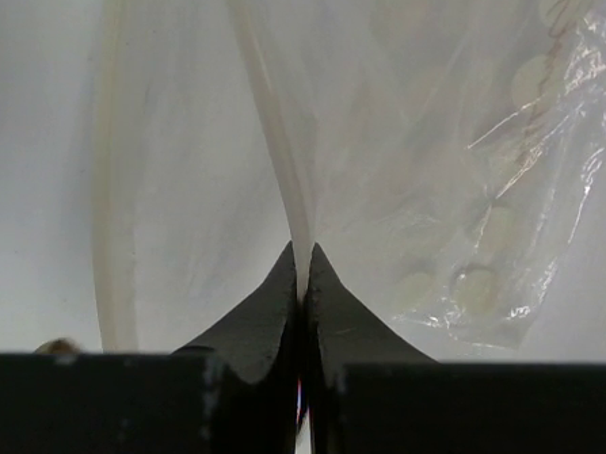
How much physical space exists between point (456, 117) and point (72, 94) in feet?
0.796

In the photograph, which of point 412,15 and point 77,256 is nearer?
point 412,15

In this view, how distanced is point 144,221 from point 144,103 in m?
0.077

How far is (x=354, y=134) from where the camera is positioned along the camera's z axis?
318 millimetres

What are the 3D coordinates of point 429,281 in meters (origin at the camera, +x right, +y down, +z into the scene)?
(0.078, 0.034, 0.329)

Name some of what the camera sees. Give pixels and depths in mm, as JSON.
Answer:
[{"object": "zip-top bag", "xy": [473, 129], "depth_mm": 306}, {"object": "pale zipper strip", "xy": [263, 102], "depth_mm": 326}]

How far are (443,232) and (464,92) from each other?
0.270 ft

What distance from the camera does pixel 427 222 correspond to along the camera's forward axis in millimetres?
321

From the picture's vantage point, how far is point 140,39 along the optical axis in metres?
0.331

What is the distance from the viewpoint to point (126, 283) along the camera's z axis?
1.192 feet

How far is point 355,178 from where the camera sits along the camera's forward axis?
32.3 cm

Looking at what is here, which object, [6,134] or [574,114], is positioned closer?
[574,114]

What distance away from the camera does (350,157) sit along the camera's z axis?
0.321 m

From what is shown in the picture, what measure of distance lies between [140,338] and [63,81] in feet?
0.589

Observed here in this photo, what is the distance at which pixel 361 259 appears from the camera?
33.1cm

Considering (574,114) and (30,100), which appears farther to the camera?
(30,100)

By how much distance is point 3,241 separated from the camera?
1.224 ft

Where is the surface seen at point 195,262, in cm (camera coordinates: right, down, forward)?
(-7.1, 2.3, 35.3)
